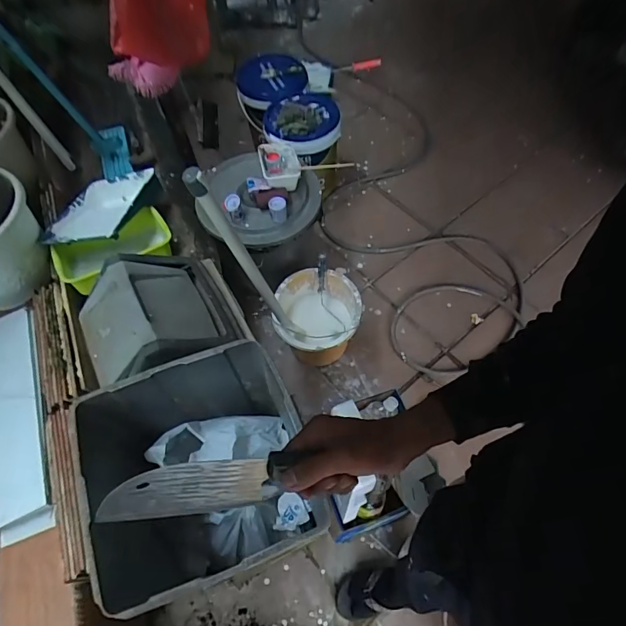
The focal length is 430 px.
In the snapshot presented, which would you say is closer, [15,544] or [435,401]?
[435,401]

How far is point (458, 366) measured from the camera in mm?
1456

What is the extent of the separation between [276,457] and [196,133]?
1818 mm

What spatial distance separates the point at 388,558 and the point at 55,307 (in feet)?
3.87

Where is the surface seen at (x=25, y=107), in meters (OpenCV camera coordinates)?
(-0.926, -0.663, 1.390)

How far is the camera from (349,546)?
48.64 inches

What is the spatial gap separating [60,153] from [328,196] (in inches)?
38.66

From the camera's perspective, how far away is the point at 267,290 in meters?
1.18

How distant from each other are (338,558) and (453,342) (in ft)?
2.56

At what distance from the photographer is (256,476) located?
41.7 cm

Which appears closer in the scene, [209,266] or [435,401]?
[435,401]

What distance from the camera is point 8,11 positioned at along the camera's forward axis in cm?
141.0

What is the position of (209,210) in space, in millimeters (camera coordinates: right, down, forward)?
(-209, -206, 868)

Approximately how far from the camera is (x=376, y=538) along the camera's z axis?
1235 millimetres

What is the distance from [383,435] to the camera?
0.44 metres

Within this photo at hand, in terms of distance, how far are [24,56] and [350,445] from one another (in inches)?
61.03

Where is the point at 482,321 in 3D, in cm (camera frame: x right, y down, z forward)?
(60.3, 3.2, 153.7)

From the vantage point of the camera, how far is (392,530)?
4.072 feet

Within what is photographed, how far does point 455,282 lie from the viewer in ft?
5.31

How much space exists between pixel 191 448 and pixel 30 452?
49.0 cm

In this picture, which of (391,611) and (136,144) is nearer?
(391,611)

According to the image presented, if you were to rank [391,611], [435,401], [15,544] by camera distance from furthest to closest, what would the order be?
[391,611] → [15,544] → [435,401]

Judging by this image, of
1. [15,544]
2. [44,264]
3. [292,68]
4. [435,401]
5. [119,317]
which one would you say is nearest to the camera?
[435,401]
